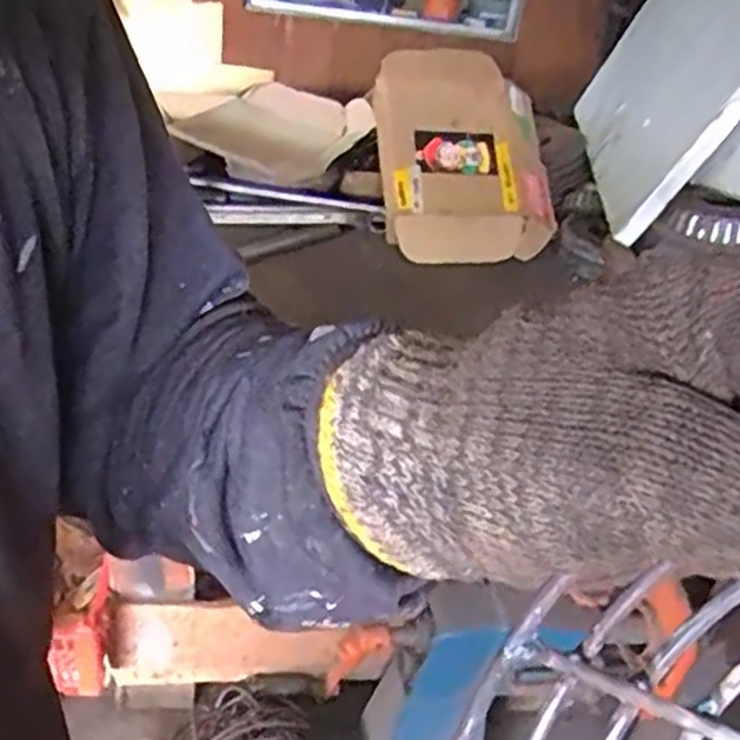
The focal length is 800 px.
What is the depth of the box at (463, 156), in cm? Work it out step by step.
Edge pixels: (463, 49), (463, 264)
Real size: about 33.3 cm
Apparent size = 264 - 49 = 215 px
Depth = focal length * real size / apparent size = 800 * 33.3 / 215 = 123.9 cm
